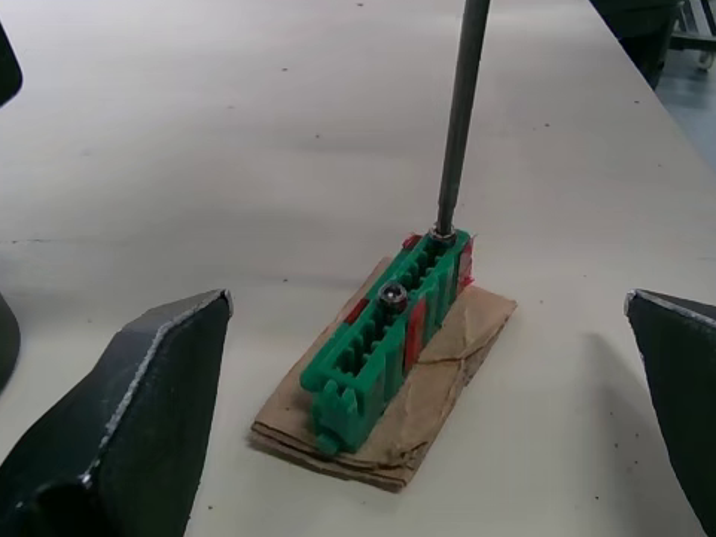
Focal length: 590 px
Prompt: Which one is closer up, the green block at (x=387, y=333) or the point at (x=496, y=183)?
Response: The green block at (x=387, y=333).

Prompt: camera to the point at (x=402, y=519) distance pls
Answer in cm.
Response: Around 8.6 cm.

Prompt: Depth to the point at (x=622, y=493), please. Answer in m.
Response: Around 0.088 m.

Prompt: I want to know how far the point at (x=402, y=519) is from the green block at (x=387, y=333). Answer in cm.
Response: Around 2.9 cm.

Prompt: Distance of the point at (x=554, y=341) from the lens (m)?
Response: Around 0.110 m.

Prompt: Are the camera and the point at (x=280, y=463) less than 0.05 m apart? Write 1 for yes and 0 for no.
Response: 0

